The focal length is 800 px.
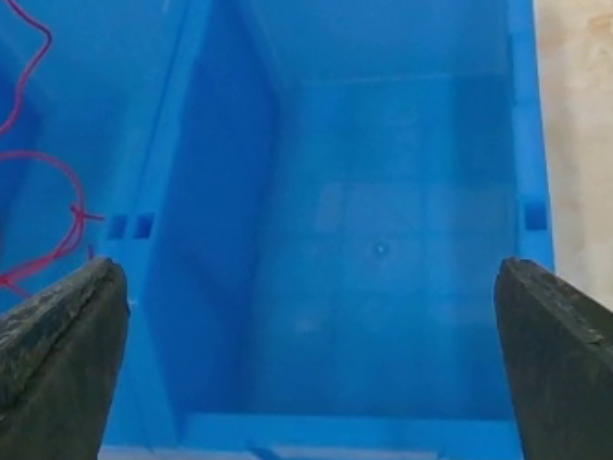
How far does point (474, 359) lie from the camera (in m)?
0.358

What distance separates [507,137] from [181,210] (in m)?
0.184

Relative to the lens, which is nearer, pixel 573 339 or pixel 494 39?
pixel 573 339

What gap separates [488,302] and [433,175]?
0.252 feet

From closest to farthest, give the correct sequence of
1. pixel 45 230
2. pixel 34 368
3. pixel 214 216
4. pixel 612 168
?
pixel 34 368
pixel 214 216
pixel 612 168
pixel 45 230

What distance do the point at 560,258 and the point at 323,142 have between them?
0.463ft

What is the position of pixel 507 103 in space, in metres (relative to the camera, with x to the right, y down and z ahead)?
(0.108, -0.068, 0.420)

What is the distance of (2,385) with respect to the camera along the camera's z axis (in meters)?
0.095

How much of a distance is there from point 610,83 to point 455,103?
0.083 metres

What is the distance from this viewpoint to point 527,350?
12.9 cm

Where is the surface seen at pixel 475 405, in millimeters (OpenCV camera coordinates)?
(73, 75, 348)

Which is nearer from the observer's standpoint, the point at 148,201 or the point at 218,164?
the point at 148,201

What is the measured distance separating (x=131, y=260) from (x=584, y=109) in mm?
254

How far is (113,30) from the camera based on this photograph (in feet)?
1.427

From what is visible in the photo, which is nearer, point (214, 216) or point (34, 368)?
point (34, 368)

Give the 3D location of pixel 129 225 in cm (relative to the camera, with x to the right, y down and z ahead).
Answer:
(-6.6, -0.2, 30.0)

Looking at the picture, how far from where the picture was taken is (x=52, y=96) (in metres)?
0.482

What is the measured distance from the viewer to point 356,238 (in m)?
0.403

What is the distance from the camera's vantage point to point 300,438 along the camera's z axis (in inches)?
11.95

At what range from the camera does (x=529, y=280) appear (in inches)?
5.10

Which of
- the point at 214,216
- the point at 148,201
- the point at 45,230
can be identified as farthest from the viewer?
the point at 45,230

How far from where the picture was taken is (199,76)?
339 millimetres
